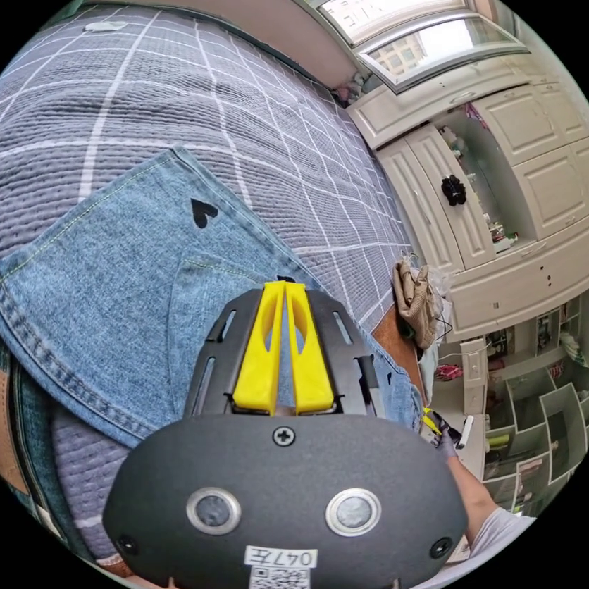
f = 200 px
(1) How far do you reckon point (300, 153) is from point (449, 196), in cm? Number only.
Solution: 239.0
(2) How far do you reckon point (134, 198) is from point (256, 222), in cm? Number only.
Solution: 32.3
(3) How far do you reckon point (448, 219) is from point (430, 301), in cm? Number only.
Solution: 149.5
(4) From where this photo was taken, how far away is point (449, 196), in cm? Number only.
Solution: 200.1
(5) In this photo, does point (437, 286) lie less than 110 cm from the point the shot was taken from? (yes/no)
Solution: no
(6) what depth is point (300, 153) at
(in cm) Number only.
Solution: 93.3
